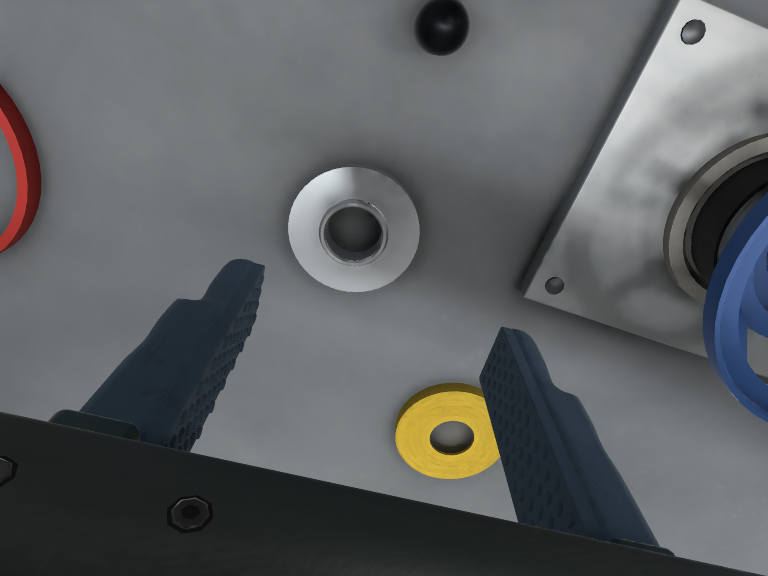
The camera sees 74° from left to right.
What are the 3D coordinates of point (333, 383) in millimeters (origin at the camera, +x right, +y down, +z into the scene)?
(-26, 48, 256)

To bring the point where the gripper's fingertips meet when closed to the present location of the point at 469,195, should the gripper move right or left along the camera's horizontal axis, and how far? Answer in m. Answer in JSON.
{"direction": "right", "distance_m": 0.038}

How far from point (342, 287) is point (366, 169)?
53mm

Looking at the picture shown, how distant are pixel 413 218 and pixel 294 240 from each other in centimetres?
5.1

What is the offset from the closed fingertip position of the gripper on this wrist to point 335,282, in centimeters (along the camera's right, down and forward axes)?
(-1.9, -1.3, 6.9)

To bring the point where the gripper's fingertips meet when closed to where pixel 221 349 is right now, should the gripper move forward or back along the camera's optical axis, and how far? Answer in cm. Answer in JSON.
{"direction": "back", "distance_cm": 4.4}

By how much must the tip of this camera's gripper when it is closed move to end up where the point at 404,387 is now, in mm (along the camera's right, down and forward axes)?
(12, 40, 104)

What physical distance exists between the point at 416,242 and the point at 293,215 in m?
0.052

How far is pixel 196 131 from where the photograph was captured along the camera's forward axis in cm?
20.4

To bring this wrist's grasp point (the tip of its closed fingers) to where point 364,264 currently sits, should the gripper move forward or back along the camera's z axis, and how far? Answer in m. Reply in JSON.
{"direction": "forward", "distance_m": 0.063}

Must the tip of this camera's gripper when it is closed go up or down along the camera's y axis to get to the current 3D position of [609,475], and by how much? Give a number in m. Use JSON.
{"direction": "down", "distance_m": 0.027}

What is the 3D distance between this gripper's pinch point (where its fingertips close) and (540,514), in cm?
7.0

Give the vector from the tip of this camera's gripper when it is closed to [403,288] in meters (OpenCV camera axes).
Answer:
(0.011, -0.011, 0.080)

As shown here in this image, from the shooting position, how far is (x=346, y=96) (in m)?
0.197

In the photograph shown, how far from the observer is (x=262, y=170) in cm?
21.0

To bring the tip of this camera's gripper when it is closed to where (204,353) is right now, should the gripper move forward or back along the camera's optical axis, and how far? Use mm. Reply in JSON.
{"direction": "back", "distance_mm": 51}

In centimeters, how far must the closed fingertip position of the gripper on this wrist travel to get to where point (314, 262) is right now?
7.4

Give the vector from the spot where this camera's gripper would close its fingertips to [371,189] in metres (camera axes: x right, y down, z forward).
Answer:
(-0.003, -0.051, 0.052)

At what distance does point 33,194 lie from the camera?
21.1cm

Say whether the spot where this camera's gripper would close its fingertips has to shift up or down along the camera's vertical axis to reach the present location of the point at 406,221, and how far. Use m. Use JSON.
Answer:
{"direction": "up", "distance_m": 0.038}
